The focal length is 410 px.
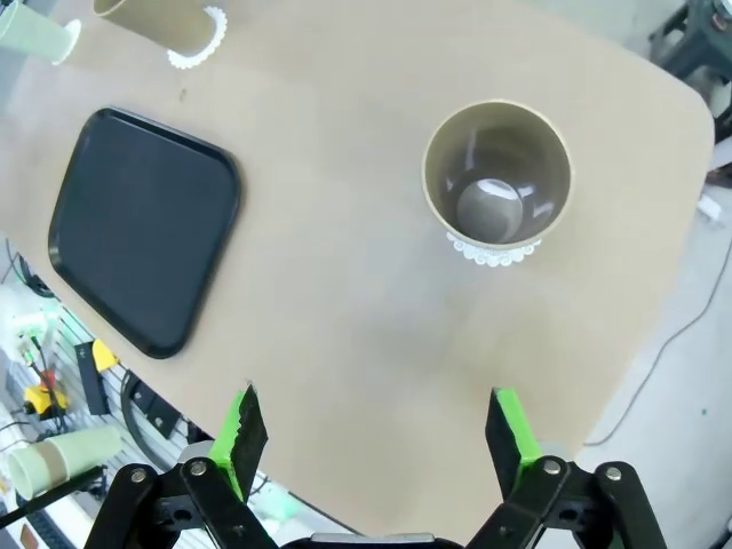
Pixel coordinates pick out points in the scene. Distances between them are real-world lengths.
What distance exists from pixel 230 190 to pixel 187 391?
0.801 feet

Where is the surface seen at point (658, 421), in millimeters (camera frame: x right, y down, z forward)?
(900, 420, 1026)

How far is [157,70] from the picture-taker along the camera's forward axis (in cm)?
46.4

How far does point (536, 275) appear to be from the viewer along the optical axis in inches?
14.11

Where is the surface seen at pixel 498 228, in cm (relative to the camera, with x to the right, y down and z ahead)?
(11.8, -5.3, 36.5)

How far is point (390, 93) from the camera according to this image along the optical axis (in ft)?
1.265

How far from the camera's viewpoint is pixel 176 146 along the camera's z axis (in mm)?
452

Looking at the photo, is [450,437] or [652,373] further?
[652,373]

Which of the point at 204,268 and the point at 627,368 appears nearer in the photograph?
the point at 627,368

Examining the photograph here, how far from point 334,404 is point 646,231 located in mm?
352

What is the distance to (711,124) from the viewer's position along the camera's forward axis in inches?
11.78

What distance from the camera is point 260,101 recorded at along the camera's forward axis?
0.423 metres

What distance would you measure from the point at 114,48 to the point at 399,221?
0.537 m

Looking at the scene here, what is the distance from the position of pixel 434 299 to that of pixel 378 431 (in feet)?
0.477

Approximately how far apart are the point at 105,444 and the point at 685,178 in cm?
96.7

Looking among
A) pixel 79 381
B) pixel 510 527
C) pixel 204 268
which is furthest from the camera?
pixel 79 381

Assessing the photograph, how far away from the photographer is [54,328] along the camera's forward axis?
0.722 meters

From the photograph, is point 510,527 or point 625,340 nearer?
point 510,527

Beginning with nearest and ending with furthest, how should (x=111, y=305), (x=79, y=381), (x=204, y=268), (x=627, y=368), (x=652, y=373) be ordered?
1. (x=627, y=368)
2. (x=204, y=268)
3. (x=111, y=305)
4. (x=79, y=381)
5. (x=652, y=373)

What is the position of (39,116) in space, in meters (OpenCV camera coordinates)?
(-0.609, -0.315, 0.548)

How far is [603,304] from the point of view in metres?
0.343

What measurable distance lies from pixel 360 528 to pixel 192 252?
1.203 ft

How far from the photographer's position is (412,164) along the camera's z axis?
15.10 inches
